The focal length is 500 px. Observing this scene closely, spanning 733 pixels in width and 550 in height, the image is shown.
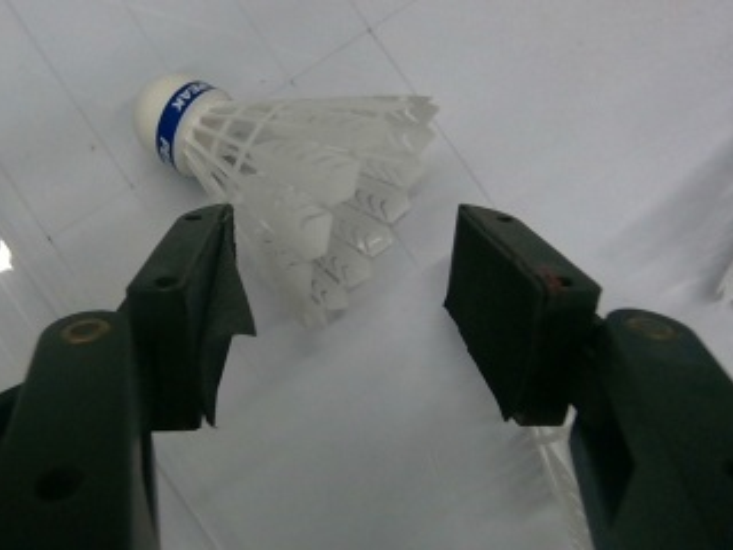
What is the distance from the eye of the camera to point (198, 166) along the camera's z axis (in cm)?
12.8

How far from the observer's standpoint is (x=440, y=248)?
0.159 meters

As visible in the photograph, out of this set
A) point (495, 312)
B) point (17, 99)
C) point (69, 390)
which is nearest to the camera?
point (69, 390)

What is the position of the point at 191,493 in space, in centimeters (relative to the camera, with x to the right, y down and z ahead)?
(-5.3, 6.7, 14.6)

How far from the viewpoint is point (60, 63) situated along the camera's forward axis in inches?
5.72

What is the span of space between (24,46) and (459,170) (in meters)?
0.141

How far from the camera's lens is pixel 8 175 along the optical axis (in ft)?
0.467

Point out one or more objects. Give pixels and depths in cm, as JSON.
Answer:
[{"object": "white shuttlecock", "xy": [305, 173], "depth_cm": 11.9}]

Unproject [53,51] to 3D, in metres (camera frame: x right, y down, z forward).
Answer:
(-0.097, -0.069, 0.145)

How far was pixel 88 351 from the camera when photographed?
0.067 metres

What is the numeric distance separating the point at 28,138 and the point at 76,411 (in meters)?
0.125

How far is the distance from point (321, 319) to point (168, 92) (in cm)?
7.7

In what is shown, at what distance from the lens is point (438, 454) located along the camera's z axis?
15.7 centimetres

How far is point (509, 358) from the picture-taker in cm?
9.3

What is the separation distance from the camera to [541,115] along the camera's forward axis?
0.164m

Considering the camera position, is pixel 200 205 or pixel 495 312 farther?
pixel 200 205

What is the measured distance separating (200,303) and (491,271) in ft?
0.181

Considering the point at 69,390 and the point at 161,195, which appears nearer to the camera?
the point at 69,390
